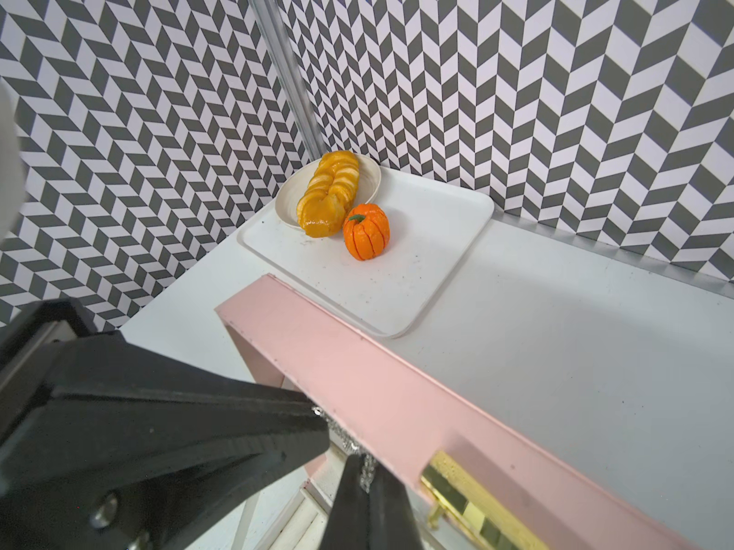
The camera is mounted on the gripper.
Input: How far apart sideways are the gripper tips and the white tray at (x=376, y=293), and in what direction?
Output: Something like 4 centimetres to the right.
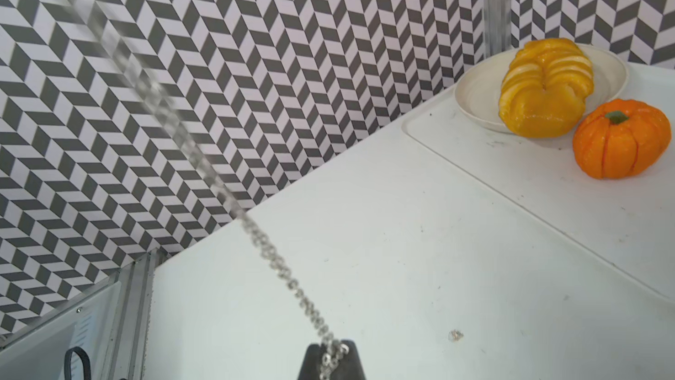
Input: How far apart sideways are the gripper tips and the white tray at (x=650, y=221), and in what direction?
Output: Something like 30 centimetres to the right.
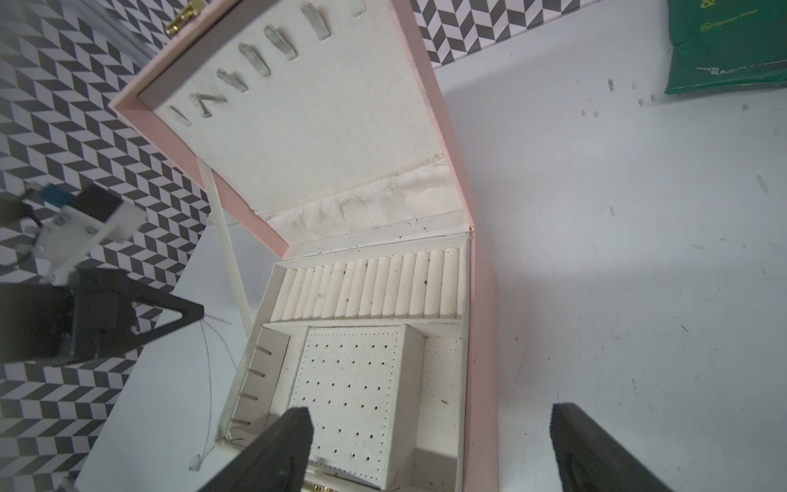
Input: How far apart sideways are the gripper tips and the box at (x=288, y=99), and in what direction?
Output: Something like 9 centimetres to the left.
